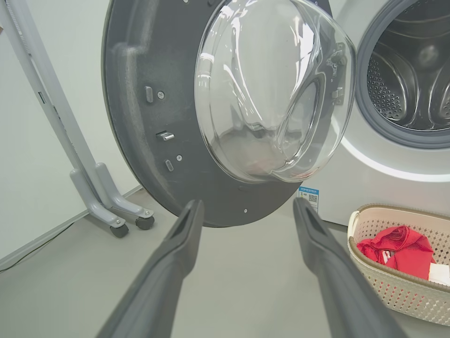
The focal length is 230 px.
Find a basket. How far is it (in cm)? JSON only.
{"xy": [436, 296], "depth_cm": 41.6}
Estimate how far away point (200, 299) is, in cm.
45.8
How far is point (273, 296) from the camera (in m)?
0.475
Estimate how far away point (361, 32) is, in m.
0.457
